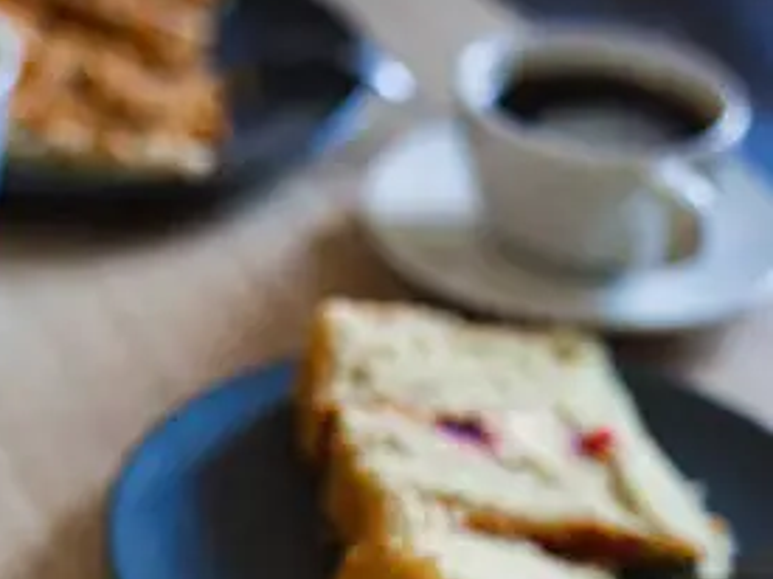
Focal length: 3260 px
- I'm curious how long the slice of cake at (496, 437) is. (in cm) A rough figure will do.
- 13 centimeters.
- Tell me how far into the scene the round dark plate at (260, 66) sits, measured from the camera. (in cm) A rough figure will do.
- 119 centimeters.
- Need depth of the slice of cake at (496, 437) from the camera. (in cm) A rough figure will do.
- 94 centimeters.
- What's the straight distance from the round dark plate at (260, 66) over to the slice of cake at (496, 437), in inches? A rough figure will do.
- 12 inches.
